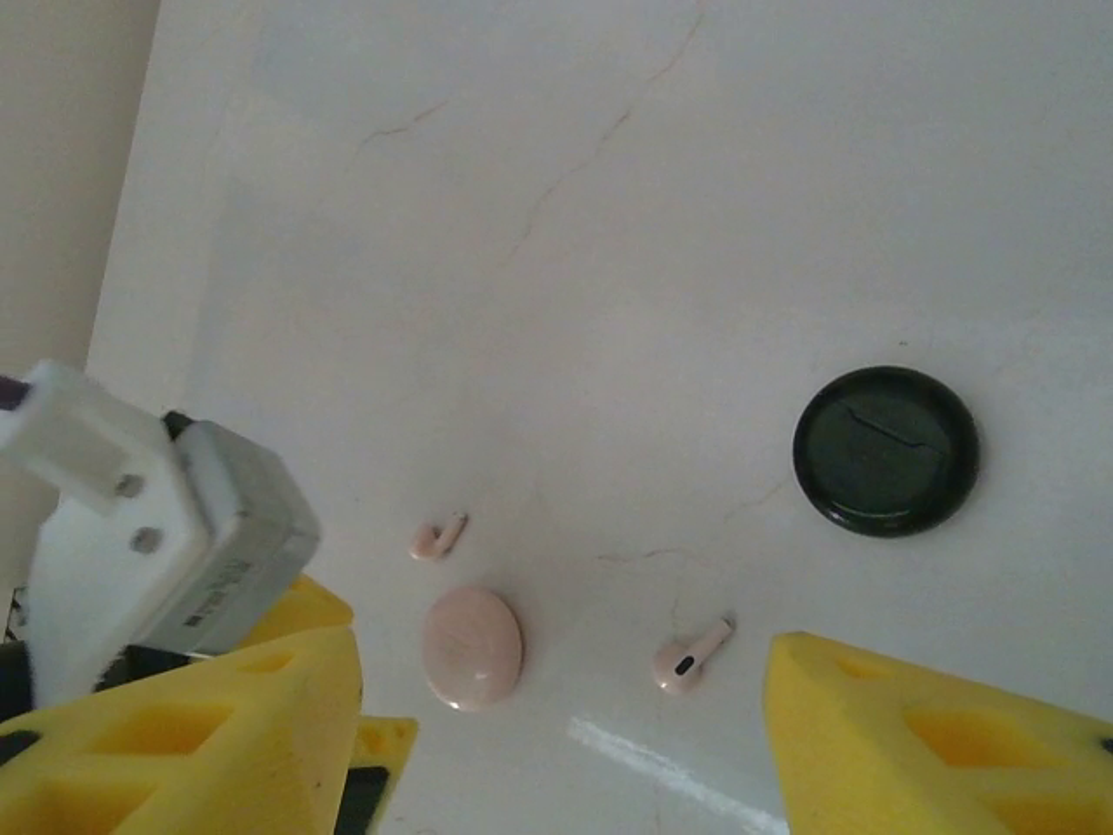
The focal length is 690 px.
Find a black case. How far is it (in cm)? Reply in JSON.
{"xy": [887, 449], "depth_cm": 18.8}
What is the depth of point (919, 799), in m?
0.056
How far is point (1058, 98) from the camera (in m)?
0.190
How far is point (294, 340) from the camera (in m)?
0.423
